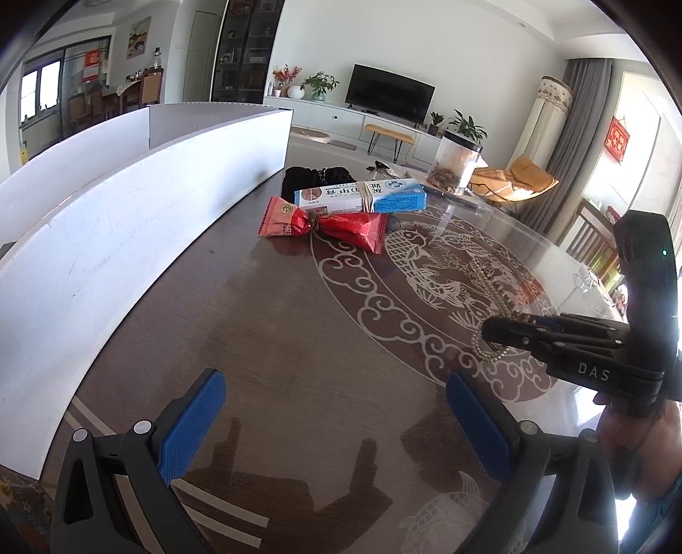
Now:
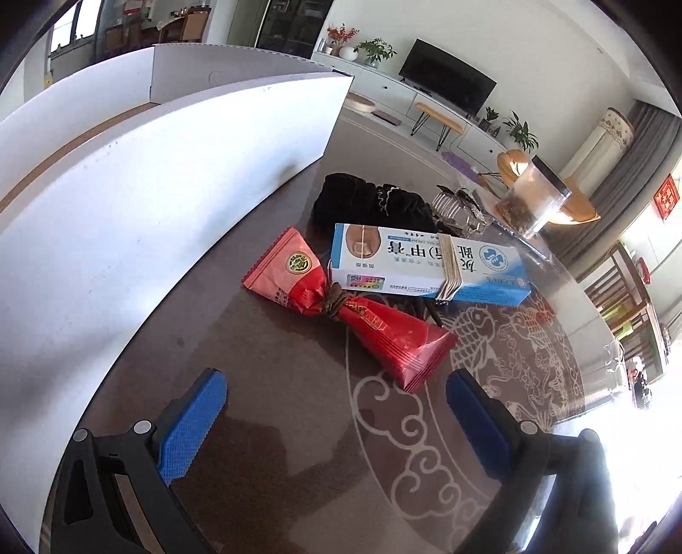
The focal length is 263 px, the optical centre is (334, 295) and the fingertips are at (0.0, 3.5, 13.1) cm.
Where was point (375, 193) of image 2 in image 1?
[317, 173]
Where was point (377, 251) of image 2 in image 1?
[320, 196]
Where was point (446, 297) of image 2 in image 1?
[369, 210]
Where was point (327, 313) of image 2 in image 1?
[313, 227]
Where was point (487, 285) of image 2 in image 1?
[392, 196]
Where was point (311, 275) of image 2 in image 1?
[297, 210]
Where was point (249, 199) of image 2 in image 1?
[241, 190]
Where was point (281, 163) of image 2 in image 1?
[255, 170]
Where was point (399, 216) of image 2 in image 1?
[332, 180]
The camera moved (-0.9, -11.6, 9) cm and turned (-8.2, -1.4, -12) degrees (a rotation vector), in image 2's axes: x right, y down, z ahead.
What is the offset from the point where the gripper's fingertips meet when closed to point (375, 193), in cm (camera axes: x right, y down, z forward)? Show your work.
Match in image 1: (317, 173)
Lens distortion: too large to triangulate
Estimated depth ≈ 18.7 cm
Right of the camera ≈ 3.1 cm
Down from the camera ≈ -7.7 cm
Offset = (right, down, depth) - fingertips = (3.1, -7.7, 18.7) - (0.0, 3.5, 13.1) = (3.1, -11.2, 5.6) cm
Would closing now pinch that exact spot? no
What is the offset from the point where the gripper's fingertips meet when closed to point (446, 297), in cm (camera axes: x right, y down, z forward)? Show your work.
Match in image 1: (369, 210)
Lens distortion: small
With the camera's turn undone = (369, 210) rotated by (8.2, 1.4, 12) degrees = (400, 177)
Parallax in y = 177 - 297 = -120 px
Pixels from centre = 177 - 295 = -118 px
Depth = (focal length * move down - pixels from centre * move ahead) / parallax = (263 * (-11.6) - (-118) * 9) / (-120) = (-3050.8 - (-1062)) / (-120) = -1988.8 / (-120) = 16.6 cm
Right of the camera ≈ 7.6 cm
Down from the camera ≈ 0.1 cm
Offset = (right, down, depth) - fingertips = (7.6, 0.1, 16.6) - (0.0, 3.5, 13.1) = (7.6, -3.4, 3.5) cm
Would closing now pinch that exact spot? no
